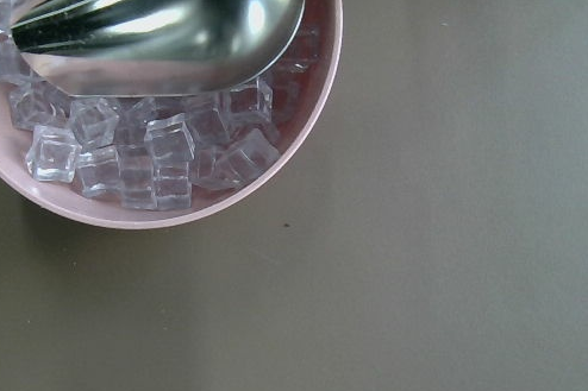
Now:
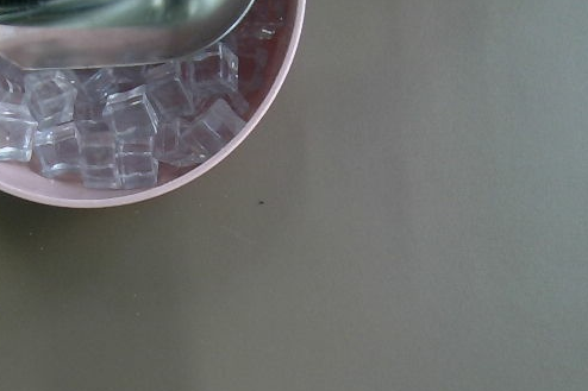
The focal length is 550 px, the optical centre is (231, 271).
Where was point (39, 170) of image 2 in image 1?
[80, 190]
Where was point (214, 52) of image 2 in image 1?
[251, 85]
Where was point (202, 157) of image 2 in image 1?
[236, 182]
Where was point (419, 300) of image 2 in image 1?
[437, 323]
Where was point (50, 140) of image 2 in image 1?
[91, 163]
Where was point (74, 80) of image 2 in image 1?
[116, 107]
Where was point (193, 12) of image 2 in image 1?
[236, 49]
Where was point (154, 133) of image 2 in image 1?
[190, 159]
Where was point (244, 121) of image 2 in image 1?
[278, 151]
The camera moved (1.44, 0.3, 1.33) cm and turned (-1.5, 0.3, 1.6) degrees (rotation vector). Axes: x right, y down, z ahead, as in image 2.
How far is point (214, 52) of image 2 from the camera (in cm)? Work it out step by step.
In image 1: (251, 85)
Lens distortion: small
Without the rotation = (251, 85) rotated by (1.5, -0.3, -1.6) degrees = (243, 68)
Disparity in x = 243 - 214 = 29 px
Pixels from centre = 243 - 231 = 12 px
Depth = (focal length * move right - pixels from centre * move ahead) / disparity = (550 * 1.44 - 12 * 1.33) / 29 = (792 - 15.96) / 29 = 776.04 / 29 = 26.8 cm
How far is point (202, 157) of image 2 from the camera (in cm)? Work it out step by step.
In image 1: (236, 182)
Lens distortion: small
Without the rotation = (236, 182) rotated by (1.5, -0.3, -1.6) degrees = (230, 167)
Disparity in x = 230 - 202 = 28 px
Pixels from centre = 230 - 231 = -1 px
Depth = (focal length * move right - pixels from centre * move ahead) / disparity = (550 * 1.44 - (-1) * 1.33) / 28 = (792 - (-1.33)) / 28 = 793.33 / 28 = 28.3 cm
